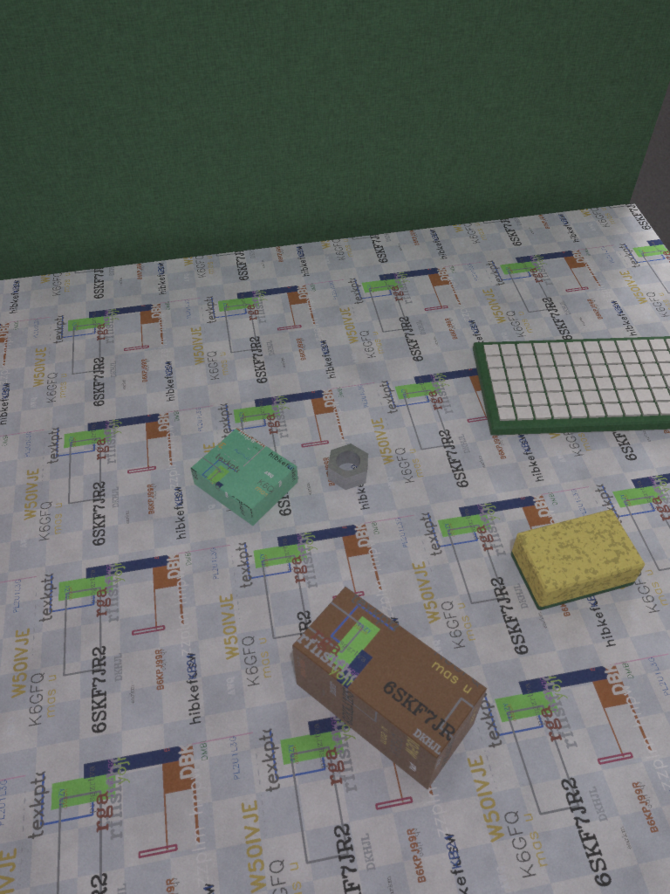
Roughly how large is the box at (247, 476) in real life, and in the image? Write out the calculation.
Actual size ≈ 8.5 cm
Edges: (211, 450), (279, 499)
Size in pixels = sqrt((279 - 211)^2 + (499 - 450)^2) = 84 px
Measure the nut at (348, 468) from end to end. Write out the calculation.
Actual size ≈ 4.6 cm
Edges: (348, 444), (348, 489)
Size in pixels = 489 - 444 = 45 px
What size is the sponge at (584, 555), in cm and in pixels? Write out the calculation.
Actual size ≈ 10.2 cm
Edges: (520, 574), (631, 543)
Size in pixels = sqrt((631 - 520)^2 + (574 - 543)^2) = 115 px
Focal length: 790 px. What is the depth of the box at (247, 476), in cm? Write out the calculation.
Distance from the camera = focal length * actual size / size in pixels = 790 * 8.5 / 84 = 79.9 cm
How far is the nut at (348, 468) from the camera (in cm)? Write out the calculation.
Distance from the camera = focal length * actual size / size in pixels = 790 * 4.6 / 45 = 80.8 cm
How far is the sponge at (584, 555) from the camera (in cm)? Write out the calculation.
Distance from the camera = focal length * actual size / size in pixels = 790 * 10.2 / 115 = 70.1 cm
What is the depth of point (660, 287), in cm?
98.1
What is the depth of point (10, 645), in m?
0.691
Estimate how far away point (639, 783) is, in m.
0.616
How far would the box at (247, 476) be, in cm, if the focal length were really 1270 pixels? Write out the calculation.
Distance from the camera = focal length * actual size / size in pixels = 1270 * 8.5 / 84 = 128.5 cm
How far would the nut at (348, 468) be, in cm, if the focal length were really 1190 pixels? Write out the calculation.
Distance from the camera = focal length * actual size / size in pixels = 1190 * 4.6 / 45 = 121.6 cm
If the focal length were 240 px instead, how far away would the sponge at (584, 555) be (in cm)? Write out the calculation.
Distance from the camera = focal length * actual size / size in pixels = 240 * 10.2 / 115 = 21.3 cm
